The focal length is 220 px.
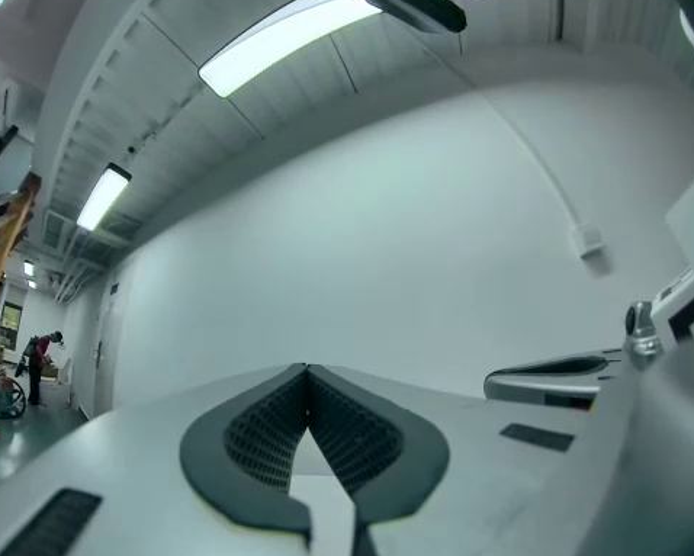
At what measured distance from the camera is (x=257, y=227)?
1.09m

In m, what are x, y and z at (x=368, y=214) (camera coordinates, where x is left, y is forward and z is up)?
(-0.090, 0.880, 0.260)

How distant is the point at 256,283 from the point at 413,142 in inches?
39.07

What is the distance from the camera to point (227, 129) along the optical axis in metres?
1.25

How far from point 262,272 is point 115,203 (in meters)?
2.39

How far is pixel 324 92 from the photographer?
1164 millimetres

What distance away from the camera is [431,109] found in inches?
36.57

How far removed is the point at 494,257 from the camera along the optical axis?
671 millimetres

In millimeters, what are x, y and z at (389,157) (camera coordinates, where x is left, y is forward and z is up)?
(-211, 928, 546)

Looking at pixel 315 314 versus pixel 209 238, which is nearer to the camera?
pixel 315 314

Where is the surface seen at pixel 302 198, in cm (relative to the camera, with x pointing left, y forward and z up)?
(21.6, 104.0, 40.3)

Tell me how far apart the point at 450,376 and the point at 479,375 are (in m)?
0.08

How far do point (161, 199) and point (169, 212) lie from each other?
252mm

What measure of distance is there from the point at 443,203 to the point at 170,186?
231.2cm

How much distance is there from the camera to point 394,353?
0.69 meters

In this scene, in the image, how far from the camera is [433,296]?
70.4cm

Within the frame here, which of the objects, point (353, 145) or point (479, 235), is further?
point (353, 145)

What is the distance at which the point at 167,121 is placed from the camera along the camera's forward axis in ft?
3.35

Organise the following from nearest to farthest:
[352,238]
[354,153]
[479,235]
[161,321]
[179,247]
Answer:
[479,235] < [352,238] < [354,153] < [161,321] < [179,247]

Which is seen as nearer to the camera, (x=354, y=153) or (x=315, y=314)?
(x=315, y=314)

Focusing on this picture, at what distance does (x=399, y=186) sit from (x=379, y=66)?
3.158ft

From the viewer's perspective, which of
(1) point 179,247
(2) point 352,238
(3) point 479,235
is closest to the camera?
(3) point 479,235

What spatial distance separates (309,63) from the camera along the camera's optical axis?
3.142 feet
